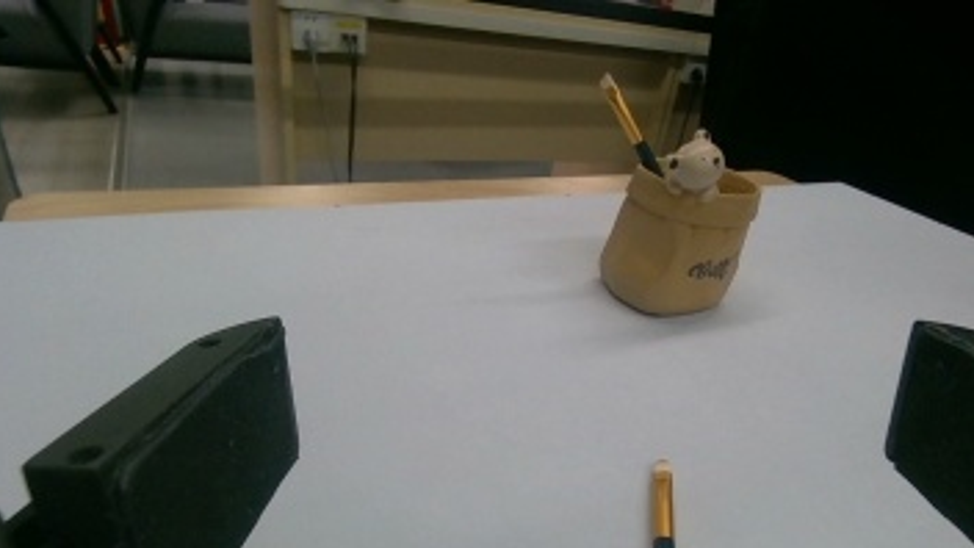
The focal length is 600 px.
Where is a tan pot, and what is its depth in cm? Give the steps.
Pixel: (676, 236)
Endpoints: (618, 217), (738, 259)
Span in the image = sqrt((738 - 618)**2 + (259 - 217)**2) = 127 px
Physical span ~ 7.6 cm
Depth = focal length * physical span / span in the image = 600 * 7.6 / 127 = 35.9 cm
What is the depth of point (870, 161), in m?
1.13
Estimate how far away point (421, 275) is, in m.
0.37
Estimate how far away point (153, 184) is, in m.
2.16
